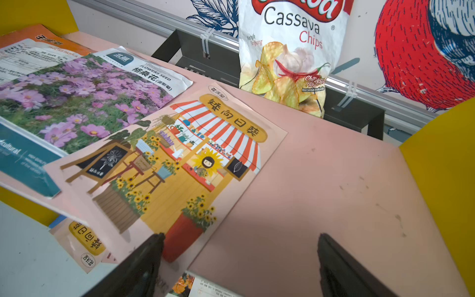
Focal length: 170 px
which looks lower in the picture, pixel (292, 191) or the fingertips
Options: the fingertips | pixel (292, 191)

the fingertips

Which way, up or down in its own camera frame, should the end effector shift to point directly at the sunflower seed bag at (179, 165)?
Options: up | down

up

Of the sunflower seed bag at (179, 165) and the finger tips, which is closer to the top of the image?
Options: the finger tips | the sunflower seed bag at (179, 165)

the sunflower seed bag at (179, 165)

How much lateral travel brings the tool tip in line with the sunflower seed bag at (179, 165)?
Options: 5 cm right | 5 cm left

5 cm left

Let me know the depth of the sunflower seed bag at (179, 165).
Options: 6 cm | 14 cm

14 cm

